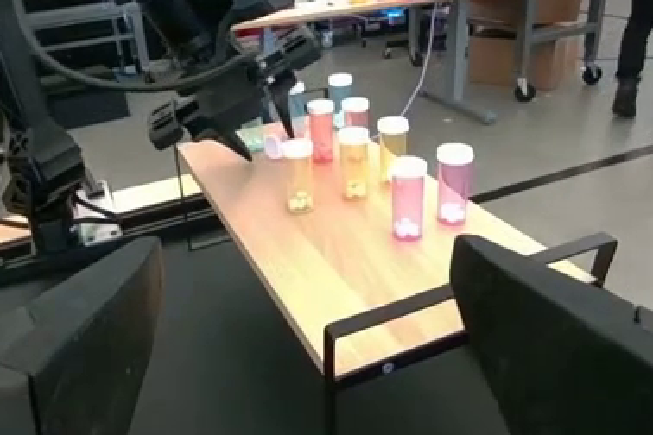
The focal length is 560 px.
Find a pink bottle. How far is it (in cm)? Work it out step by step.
Location: (453, 152)
Opposite edges: (456, 144), (456, 225)
Apparent size = 225 - 144 = 81 px
Physical size ≈ 6.5 cm
Distance = focal length × physical size / apparent size = 560 × 6.5 / 81 = 44.9 cm
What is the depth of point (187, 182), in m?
0.862
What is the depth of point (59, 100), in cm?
366.1
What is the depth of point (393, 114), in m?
3.294
